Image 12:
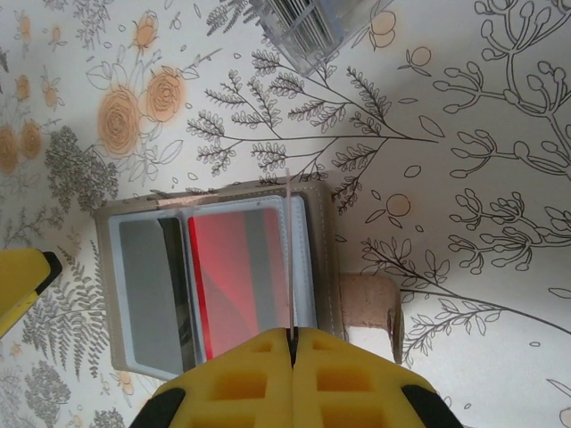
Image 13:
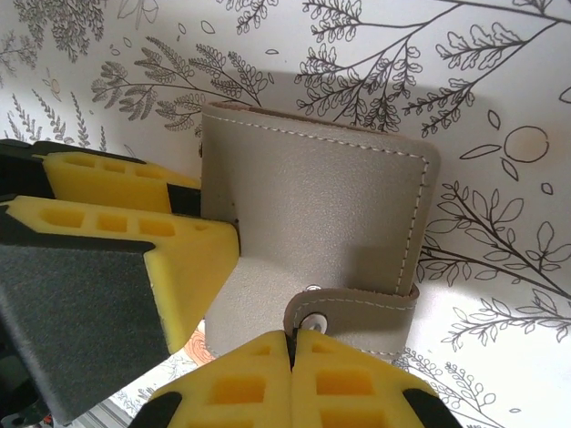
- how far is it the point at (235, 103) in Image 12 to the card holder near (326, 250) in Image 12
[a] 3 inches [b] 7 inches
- a
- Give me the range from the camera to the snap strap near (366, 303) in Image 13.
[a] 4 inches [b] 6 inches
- a
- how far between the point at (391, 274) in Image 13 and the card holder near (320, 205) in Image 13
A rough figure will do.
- 1 inch
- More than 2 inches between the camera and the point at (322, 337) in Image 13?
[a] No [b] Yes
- b
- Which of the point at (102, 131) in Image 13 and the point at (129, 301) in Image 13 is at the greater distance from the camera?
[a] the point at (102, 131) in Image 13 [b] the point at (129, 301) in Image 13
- a
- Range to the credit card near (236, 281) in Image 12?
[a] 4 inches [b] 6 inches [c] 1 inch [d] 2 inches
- b
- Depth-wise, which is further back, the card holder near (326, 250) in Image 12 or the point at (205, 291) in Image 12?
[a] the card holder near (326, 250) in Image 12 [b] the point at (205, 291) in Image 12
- b
